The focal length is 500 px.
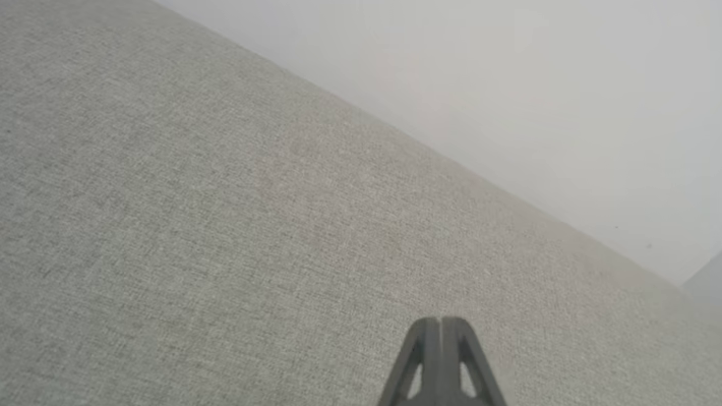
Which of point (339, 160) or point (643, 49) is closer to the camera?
point (339, 160)

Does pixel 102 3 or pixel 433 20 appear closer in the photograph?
pixel 102 3

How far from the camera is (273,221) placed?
0.264 meters

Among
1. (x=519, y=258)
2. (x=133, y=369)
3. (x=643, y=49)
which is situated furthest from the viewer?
(x=643, y=49)

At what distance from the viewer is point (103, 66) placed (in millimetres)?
319

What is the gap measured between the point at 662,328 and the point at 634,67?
1.188 feet

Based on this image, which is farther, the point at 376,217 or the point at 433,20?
the point at 433,20

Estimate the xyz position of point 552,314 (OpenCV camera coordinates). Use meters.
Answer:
(0.123, 0.071, 0.301)

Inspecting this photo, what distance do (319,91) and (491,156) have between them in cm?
30.8

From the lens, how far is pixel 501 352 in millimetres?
254

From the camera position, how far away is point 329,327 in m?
0.224

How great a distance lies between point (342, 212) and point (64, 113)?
14.1 centimetres

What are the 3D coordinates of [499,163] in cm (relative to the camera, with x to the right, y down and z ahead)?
(18.8, -5.5, 67.2)

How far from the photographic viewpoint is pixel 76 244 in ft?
0.697

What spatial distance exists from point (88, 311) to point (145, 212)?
5.9 centimetres

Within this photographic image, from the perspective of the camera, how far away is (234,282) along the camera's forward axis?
0.226 m

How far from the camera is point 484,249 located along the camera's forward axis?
0.329 m

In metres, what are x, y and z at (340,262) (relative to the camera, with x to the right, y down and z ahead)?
(-0.010, 0.030, 0.260)

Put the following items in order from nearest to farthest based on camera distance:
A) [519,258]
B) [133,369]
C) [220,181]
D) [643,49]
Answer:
[133,369] < [220,181] < [519,258] < [643,49]

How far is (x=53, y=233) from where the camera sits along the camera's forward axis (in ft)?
0.697

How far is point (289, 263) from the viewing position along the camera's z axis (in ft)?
0.808

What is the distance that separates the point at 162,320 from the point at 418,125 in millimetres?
507

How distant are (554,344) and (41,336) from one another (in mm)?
246
